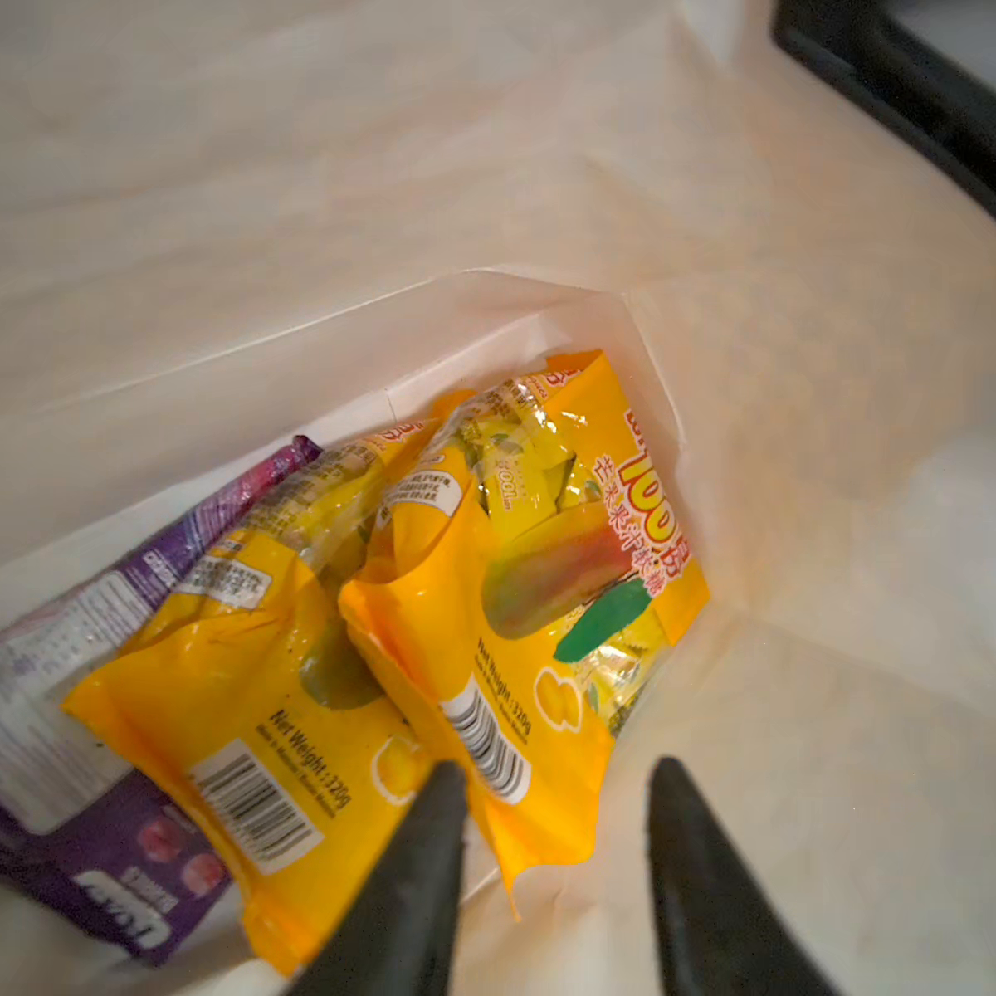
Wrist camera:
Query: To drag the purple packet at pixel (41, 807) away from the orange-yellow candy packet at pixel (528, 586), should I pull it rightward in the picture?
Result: no
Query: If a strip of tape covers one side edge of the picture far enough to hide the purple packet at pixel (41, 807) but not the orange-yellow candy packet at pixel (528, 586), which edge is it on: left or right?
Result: left
